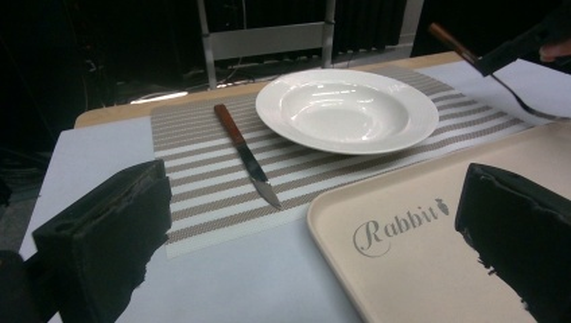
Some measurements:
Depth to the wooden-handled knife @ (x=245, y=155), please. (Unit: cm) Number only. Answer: 31.8
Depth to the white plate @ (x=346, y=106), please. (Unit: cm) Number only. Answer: 40.1
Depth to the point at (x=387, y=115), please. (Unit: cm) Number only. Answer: 37.4
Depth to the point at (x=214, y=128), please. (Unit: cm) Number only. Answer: 37.1
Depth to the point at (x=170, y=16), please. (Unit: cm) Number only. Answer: 145.6
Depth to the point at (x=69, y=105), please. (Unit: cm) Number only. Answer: 117.5
